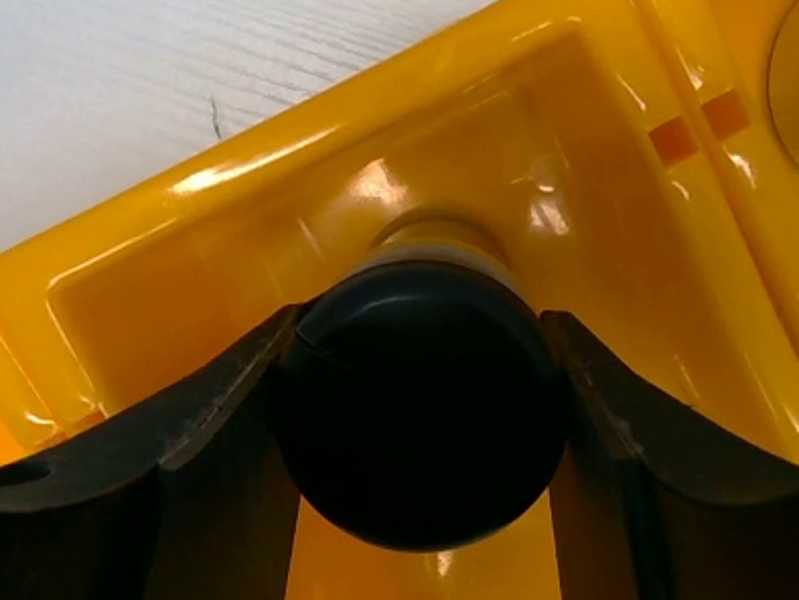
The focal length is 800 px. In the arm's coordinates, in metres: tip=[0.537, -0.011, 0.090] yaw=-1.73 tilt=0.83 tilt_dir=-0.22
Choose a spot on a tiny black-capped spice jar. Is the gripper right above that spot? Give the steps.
Tiny black-capped spice jar: at (416, 424)
Going straight down, the gripper lands at: (429, 323)
Gap right in the picture ~ -0.003 m
Gap up in the picture ~ -0.006 m
Picture right, in the arm's axes = (cos(yaw), sin(yaw)) = (cos(-1.73), sin(-1.73)) = (-0.159, -0.987)
Picture up, in the arm's axes = (-sin(yaw), cos(yaw)) = (0.987, -0.159)
Move = gap right * picture right + gap up * picture up = -0.003 * (-0.159, -0.987) + (-0.006) * (0.987, -0.159) = (-0.005, 0.004) m
Target = tip + move = (0.537, -0.011) + (-0.005, 0.004) = (0.532, -0.007) m
Distance to move = sqrt((-0.005)**2 + 0.004**2) = 0.006 m
Lined up (within 0.02 m)? 0.006 < 0.02, so yes
